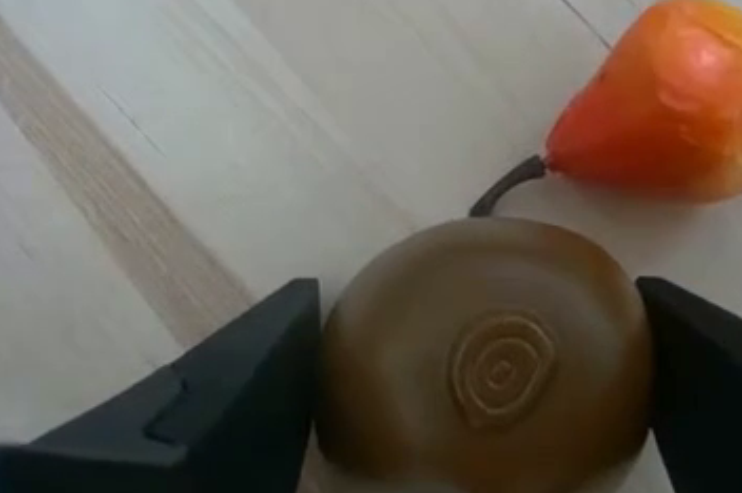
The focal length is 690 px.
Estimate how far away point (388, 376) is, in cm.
8.5
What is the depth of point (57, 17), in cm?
12.3
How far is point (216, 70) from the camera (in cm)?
12.0
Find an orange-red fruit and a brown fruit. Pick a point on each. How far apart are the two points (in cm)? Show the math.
Orange-red fruit: pixel (675, 129), depth ≈ 9.5 cm
Brown fruit: pixel (487, 352), depth ≈ 8.5 cm
Difference across the image ≈ 3.9 cm
Depth difference = 9.5 - 8.5 = 1.0 cm
Total distance = sqrt(difference across the image^2 + depth difference^2) = sqrt(3.9^2 + 1.0^2) = 4.0 cm
